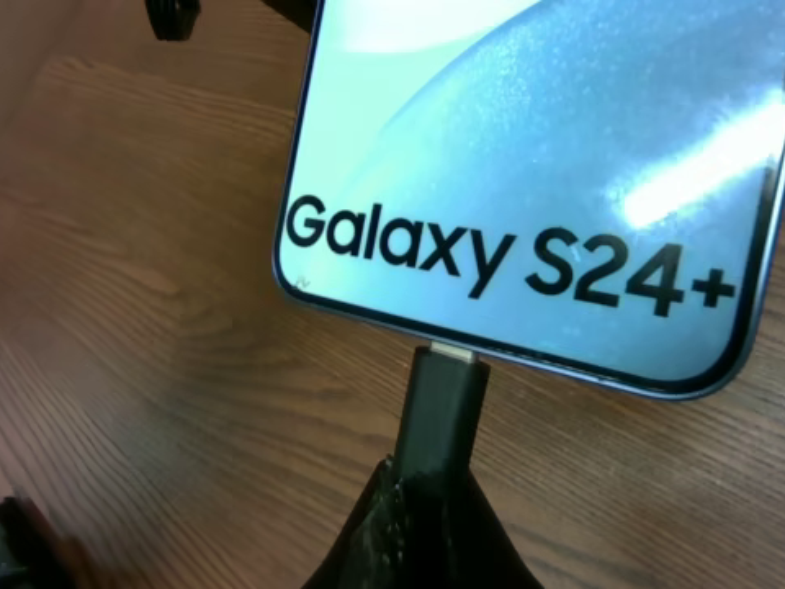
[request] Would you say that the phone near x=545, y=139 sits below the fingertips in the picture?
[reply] No.
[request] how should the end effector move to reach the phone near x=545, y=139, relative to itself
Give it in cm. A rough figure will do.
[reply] 2 cm to the right / 6 cm up / 0 cm forward.
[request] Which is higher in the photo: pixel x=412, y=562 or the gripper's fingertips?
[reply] The gripper's fingertips.
